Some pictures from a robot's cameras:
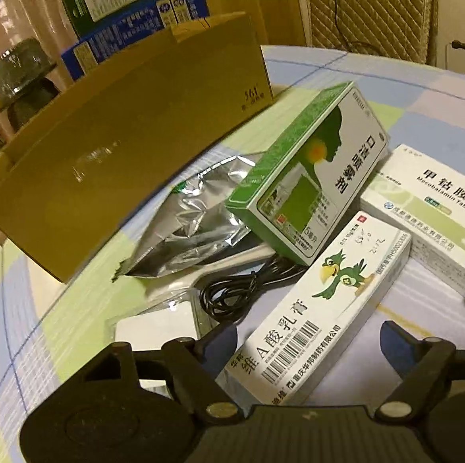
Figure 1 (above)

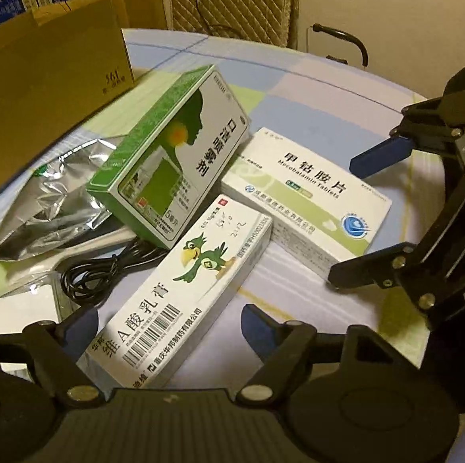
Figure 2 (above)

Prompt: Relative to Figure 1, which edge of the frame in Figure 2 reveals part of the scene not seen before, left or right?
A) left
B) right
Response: B) right

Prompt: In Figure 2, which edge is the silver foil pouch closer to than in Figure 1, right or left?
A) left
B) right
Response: A) left

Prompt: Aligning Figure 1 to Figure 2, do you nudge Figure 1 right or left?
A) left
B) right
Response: A) left

